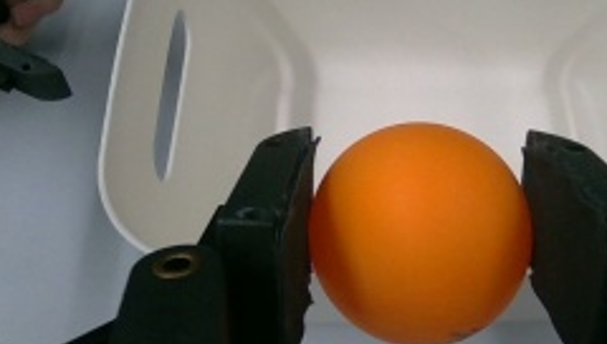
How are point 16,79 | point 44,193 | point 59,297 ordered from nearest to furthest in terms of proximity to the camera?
1. point 16,79
2. point 59,297
3. point 44,193

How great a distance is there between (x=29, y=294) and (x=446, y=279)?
298 millimetres

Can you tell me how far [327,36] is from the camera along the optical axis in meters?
0.343

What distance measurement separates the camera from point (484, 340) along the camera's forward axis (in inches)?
11.74

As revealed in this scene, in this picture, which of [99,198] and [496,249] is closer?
[496,249]

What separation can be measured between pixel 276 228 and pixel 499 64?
0.317 m

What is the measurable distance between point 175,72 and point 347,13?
0.405 feet

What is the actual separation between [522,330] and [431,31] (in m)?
0.183

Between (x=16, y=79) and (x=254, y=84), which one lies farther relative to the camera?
(x=254, y=84)

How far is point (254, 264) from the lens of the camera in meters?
0.073

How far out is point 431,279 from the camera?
79mm

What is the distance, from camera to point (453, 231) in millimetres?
79

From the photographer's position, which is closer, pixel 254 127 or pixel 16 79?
pixel 16 79

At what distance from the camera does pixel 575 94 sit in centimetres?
33.9

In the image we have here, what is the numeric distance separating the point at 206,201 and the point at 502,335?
0.175 m

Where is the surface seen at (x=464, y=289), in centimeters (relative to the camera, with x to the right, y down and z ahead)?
(2.3, 1.7, 7.9)

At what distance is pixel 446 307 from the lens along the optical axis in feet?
0.262

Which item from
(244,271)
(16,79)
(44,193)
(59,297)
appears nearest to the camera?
(244,271)

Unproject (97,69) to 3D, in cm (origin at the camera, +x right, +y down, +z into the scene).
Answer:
(-13.4, -6.8, 37.4)

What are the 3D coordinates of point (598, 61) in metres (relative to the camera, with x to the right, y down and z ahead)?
(0.185, -0.068, 0.322)

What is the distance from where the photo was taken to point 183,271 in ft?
0.228

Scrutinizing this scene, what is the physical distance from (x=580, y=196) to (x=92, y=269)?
0.978ft

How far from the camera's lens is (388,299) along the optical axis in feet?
0.267
